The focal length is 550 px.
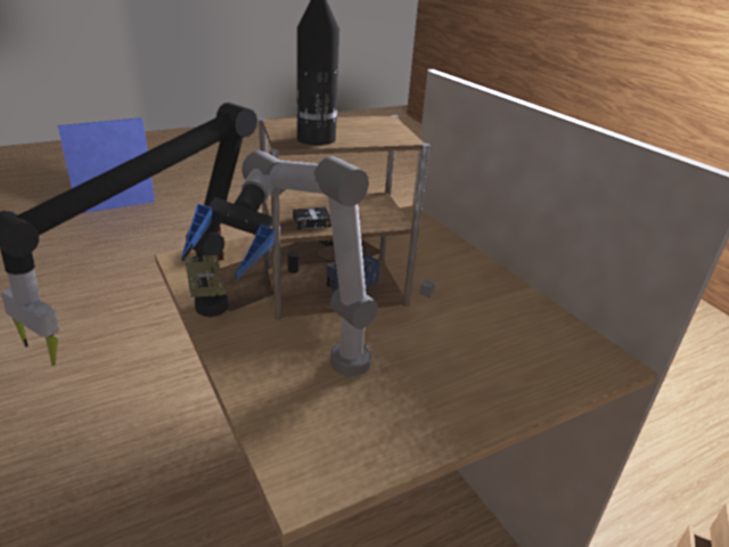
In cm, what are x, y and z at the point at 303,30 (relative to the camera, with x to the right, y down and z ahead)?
(-12.2, -48.4, 110.0)

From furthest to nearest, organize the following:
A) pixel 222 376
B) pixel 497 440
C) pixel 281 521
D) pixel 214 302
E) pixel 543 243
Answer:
1. pixel 543 243
2. pixel 214 302
3. pixel 222 376
4. pixel 497 440
5. pixel 281 521

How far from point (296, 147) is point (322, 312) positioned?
44.3 cm

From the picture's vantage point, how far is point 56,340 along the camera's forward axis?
1.021 m

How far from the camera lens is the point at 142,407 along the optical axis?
234.3 centimetres

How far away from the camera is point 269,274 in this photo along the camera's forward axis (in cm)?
155.5

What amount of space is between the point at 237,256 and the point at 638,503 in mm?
1732

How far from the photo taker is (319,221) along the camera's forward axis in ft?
4.376

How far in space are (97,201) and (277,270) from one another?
0.430 metres

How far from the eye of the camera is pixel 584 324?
1465 millimetres

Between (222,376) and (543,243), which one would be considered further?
(543,243)

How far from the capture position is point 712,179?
111.5cm

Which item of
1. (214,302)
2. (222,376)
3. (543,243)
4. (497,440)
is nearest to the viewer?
(497,440)

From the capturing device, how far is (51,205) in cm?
99.0

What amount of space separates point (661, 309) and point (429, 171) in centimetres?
89.6

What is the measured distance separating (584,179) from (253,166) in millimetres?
810

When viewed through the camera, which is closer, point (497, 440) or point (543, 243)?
point (497, 440)

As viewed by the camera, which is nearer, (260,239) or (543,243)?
(260,239)

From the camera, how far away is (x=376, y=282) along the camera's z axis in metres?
1.548

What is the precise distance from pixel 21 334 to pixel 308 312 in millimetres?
639

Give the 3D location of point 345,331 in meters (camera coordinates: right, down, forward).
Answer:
(-0.041, 0.124, 1.193)

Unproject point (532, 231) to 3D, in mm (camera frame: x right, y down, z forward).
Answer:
(465, -116, 1563)

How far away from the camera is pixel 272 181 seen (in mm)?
1065
